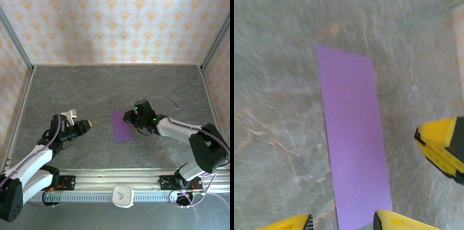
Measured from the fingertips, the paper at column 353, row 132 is 16.3 centimetres away.
